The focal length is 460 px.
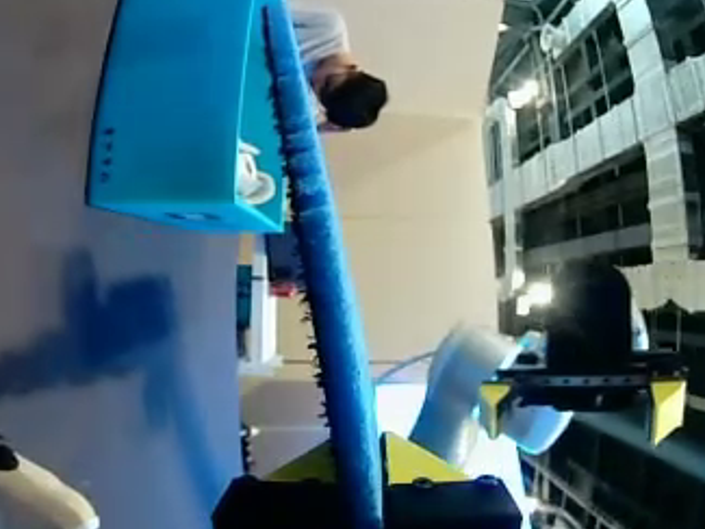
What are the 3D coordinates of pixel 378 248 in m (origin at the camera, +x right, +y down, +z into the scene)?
(0.143, -0.089, 2.521)

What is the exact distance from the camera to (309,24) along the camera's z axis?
1.453 metres

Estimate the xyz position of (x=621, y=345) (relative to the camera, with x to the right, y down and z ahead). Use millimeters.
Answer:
(191, 59, 283)

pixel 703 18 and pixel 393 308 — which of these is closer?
pixel 393 308

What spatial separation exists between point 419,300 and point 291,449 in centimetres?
103.8

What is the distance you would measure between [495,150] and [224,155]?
7.326 metres

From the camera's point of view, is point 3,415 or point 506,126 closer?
point 3,415

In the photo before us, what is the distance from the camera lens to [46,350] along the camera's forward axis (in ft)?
0.960

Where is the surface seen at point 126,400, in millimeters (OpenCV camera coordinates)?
(-244, 146, 438)

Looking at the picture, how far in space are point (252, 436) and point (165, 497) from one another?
1.632 metres

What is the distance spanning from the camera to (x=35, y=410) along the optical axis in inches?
10.56

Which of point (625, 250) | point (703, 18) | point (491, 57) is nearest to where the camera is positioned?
point (491, 57)

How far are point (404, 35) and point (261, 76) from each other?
1959mm

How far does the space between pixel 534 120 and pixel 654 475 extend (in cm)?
541.6

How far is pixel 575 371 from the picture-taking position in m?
0.295

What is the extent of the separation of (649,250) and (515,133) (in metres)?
3.244

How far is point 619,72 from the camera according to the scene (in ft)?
15.568

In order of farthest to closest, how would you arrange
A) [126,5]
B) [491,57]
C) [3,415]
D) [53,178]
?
1. [491,57]
2. [126,5]
3. [53,178]
4. [3,415]

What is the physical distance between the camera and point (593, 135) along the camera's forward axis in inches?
202.09

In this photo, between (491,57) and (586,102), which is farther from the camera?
(586,102)

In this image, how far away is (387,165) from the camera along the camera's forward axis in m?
2.652

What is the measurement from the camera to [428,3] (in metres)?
2.182

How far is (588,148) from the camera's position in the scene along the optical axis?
523.0cm
